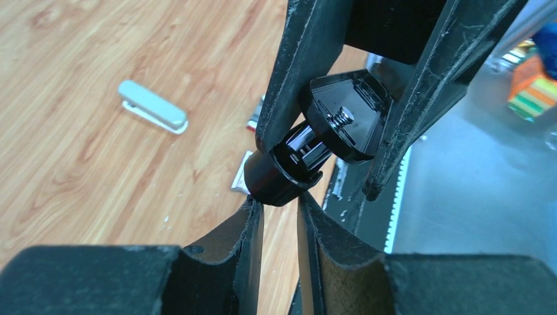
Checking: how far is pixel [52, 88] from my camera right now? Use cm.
About 43.6 cm.

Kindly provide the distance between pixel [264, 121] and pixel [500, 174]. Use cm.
Somewhere around 64.2 cm.

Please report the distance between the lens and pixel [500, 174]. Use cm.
Roughly 56.3 cm.

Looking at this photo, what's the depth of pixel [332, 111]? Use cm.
Looks like 10.0 cm.

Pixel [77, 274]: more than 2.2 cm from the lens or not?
Yes

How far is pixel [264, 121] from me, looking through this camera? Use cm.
It's about 9.7 cm away.

